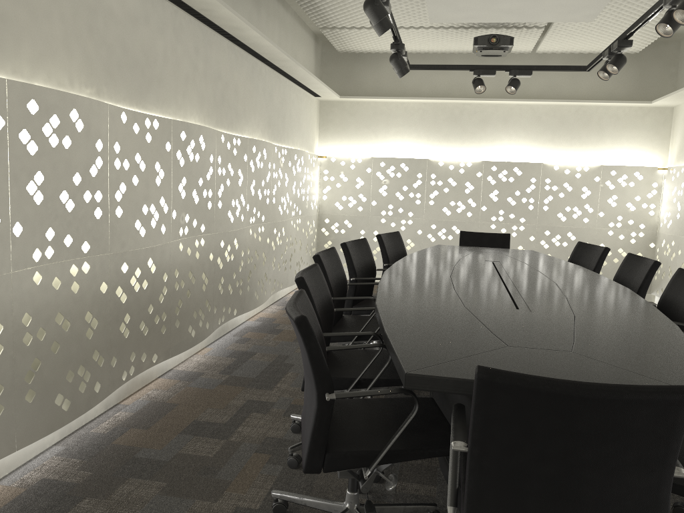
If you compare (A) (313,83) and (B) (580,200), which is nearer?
(A) (313,83)

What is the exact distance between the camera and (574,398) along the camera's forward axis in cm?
114

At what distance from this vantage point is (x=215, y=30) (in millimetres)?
3686

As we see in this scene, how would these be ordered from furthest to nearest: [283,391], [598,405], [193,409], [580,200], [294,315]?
[580,200] → [283,391] → [193,409] → [294,315] → [598,405]

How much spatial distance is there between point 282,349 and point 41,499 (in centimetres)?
202

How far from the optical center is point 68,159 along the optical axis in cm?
230

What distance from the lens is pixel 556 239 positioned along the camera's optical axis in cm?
625

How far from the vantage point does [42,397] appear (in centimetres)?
224

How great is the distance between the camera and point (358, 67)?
6.57 metres

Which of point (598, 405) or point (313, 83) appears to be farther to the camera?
point (313, 83)

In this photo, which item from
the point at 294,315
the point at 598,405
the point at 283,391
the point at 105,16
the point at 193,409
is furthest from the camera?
the point at 283,391

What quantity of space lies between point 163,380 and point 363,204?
3775 mm

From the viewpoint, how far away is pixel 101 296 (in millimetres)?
2600

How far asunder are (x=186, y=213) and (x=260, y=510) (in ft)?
6.16

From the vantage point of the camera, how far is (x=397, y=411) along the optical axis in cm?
191

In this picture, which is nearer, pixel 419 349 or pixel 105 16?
pixel 419 349

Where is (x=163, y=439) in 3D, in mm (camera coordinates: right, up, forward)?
(-760, -777, 2520)

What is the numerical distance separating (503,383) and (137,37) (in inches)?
98.5

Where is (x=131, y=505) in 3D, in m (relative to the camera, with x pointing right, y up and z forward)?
(-0.71, -0.84, 2.01)

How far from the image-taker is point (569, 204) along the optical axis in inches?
244

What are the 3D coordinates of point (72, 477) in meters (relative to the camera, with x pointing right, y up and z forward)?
(-0.99, -0.81, 2.17)

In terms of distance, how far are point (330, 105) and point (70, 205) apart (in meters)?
4.60

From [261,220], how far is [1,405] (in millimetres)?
2838
